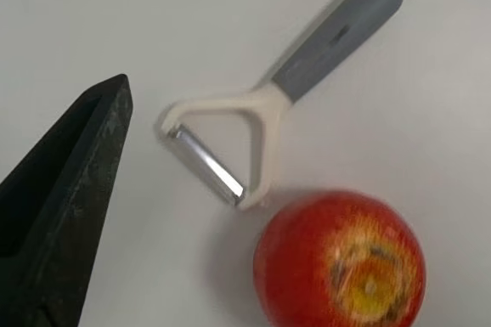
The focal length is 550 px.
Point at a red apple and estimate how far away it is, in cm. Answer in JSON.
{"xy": [338, 259], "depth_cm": 22.7}
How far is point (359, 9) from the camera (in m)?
0.284
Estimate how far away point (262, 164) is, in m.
0.289
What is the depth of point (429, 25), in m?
0.308
